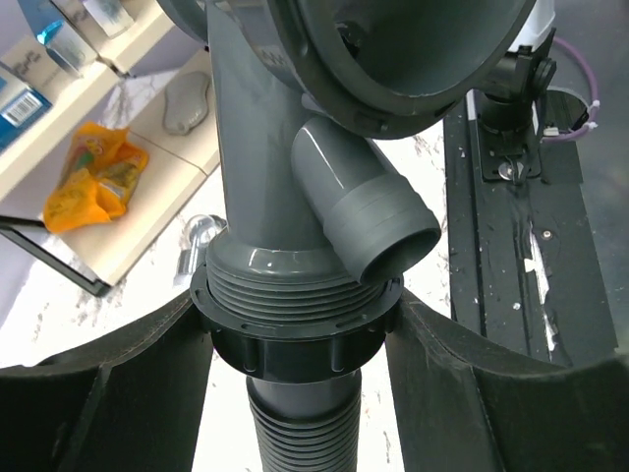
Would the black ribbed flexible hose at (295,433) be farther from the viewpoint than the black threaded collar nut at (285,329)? yep
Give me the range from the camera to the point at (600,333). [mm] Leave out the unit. 393
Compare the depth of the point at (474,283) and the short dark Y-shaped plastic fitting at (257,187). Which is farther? point at (474,283)
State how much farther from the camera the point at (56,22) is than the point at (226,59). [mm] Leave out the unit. 351
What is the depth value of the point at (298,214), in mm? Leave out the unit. 99
